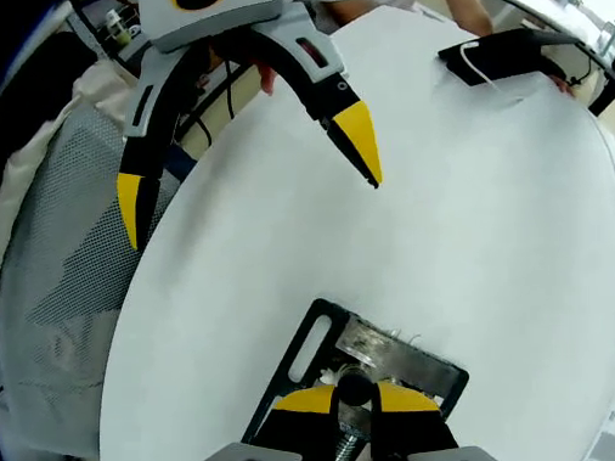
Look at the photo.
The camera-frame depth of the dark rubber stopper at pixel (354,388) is 11 cm.
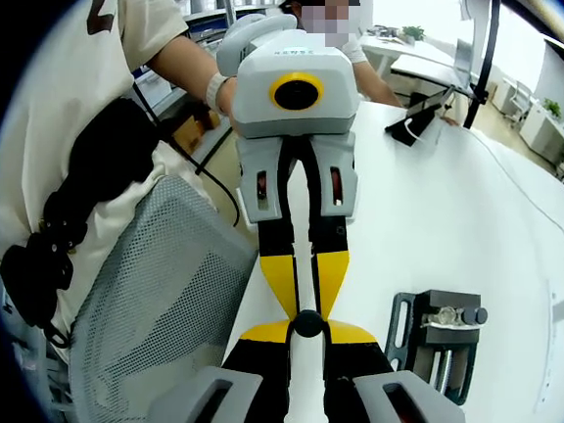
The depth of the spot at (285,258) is 12 cm.
